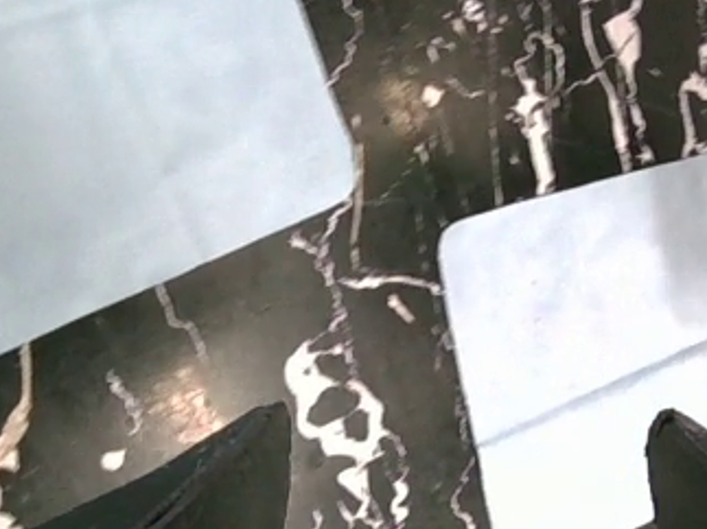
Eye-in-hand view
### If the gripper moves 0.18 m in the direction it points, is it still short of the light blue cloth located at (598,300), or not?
no

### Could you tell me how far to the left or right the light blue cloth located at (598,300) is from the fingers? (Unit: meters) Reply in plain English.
About 0.044 m to the right, I think.

